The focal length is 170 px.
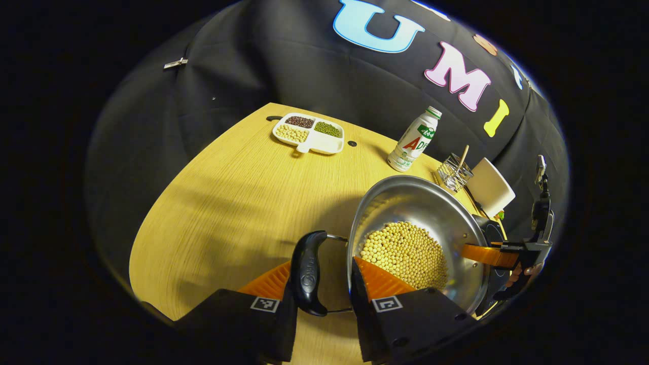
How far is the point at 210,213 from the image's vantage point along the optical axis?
16.9cm

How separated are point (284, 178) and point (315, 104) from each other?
1.294 feet

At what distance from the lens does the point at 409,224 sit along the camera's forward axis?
0.784 feet

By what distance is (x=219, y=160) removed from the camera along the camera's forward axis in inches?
9.29

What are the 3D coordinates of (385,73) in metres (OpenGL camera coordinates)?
(0.207, 0.438, -0.406)

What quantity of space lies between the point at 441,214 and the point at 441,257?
9.0 centimetres

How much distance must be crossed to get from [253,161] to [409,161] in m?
0.357

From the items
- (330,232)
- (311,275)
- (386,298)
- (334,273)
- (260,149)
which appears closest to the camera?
(386,298)

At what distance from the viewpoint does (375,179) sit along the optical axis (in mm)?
334

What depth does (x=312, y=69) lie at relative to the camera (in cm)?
40.1

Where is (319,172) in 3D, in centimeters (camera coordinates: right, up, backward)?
(-1.0, 2.7, -29.3)

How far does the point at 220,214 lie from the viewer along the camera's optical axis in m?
0.174

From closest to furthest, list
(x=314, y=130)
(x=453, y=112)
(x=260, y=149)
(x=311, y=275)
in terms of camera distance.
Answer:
1. (x=311, y=275)
2. (x=260, y=149)
3. (x=314, y=130)
4. (x=453, y=112)

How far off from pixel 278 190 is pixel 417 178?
20.9 centimetres

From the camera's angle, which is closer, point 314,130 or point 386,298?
point 386,298

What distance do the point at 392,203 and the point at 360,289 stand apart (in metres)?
0.167

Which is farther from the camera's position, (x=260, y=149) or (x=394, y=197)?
(x=260, y=149)

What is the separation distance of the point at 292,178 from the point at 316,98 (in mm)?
395

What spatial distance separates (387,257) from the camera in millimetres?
190

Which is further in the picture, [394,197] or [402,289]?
[394,197]

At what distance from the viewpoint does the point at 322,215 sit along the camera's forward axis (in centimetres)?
22.7

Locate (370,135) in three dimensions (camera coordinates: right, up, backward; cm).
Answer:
(15.6, 19.5, -51.5)

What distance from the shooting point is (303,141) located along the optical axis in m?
0.326
